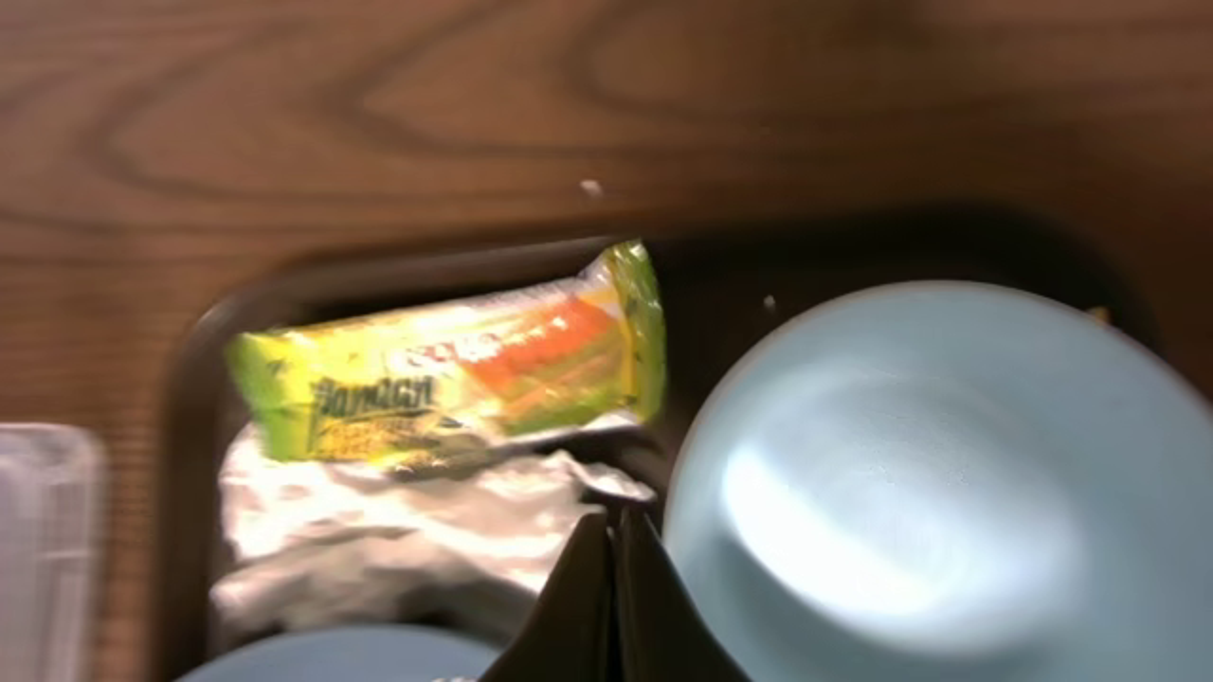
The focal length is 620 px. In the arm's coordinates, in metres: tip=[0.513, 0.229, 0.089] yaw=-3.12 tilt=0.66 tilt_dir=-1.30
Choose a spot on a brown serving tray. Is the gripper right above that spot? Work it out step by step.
Brown serving tray: at (751, 273)
Spot straight below the gripper: (659, 517)
Offset right in the image ≈ 0.031 m
Offset up in the image ≈ 0.074 m
Image right, in the arm's axes = (cos(yaw), sin(yaw)) = (cos(-3.12), sin(-3.12)) = (-1.000, -0.022)
Image up, in the arm's axes = (-sin(yaw), cos(yaw)) = (0.022, -1.000)
Move = offset right × image right + offset up × image up = 0.031 × (-1.000, -0.022) + 0.074 × (0.022, -1.000) = (-0.029, -0.075) m
New position = tip + move = (0.513, 0.229) + (-0.029, -0.075) = (0.484, 0.154) m
Length of the move = √((-0.029)² + (-0.075)²) = 0.080 m
Lined up (within 0.02 m)? 0.080 ≥ 0.02, so no
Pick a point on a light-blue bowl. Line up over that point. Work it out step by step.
Light-blue bowl: at (941, 502)
Spot straight below the gripper: (659, 517)
Offset right in the image ≈ 0.077 m
Offset up in the image ≈ 0.005 m
Image right, in the arm's axes = (cos(yaw), sin(yaw)) = (cos(-3.12), sin(-3.12)) = (-1.000, -0.022)
Image up, in the arm's axes = (-sin(yaw), cos(yaw)) = (0.022, -1.000)
Move = offset right × image right + offset up × image up = 0.077 × (-1.000, -0.022) + 0.005 × (0.022, -1.000) = (-0.077, -0.007) m
New position = tip + move = (0.513, 0.229) + (-0.077, -0.007) = (0.436, 0.222) m
Length of the move = √((-0.077)² + (-0.007)²) = 0.077 m
Already lined up (within 0.02 m)? 0.077 ≥ 0.02, so no
